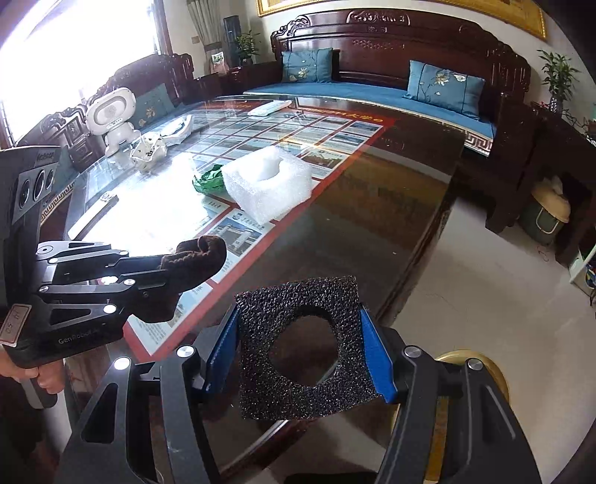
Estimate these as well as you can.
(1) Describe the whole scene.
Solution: A gripper with blue-lined jaws holds a piece of black foam beside a dark, glossy table, with a second gripper on the left. The table has printed sheets under its surface and several white items on top. Behind it are carved wooden seats with blue cushions, and potted plants stand near the wall.
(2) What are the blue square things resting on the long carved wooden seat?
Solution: They are decorative cushions.
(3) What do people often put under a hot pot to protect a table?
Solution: A trivet
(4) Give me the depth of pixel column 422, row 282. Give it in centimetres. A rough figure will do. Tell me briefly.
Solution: Somewhere near 75 centimeters.
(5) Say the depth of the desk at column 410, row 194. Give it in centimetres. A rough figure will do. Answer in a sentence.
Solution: It's 29 centimeters away.
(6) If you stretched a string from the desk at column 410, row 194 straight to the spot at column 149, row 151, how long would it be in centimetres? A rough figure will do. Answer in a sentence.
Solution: The distance is about 58 centimeters.
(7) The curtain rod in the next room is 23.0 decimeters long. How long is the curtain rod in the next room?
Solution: The curtain rod in the next room is 23.0 decimeters long.
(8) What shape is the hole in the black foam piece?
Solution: Round, like a circle
